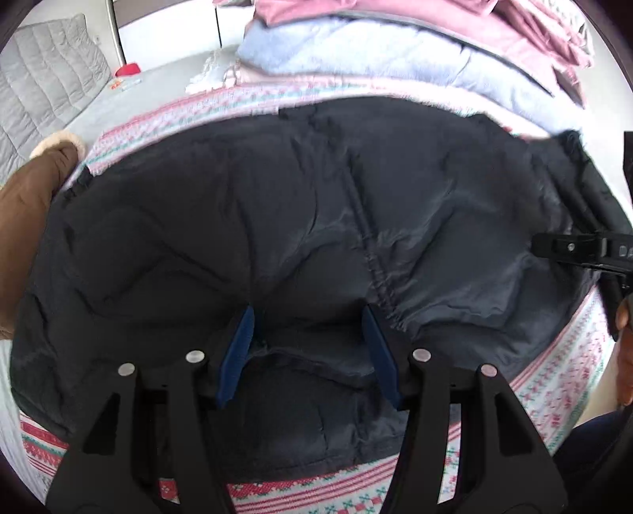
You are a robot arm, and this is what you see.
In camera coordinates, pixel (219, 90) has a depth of 16.6 inches.
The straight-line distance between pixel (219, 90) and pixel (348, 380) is 22.2 inches.
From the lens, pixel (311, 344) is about 5.0 inches away.
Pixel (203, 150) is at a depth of 7.5 inches.
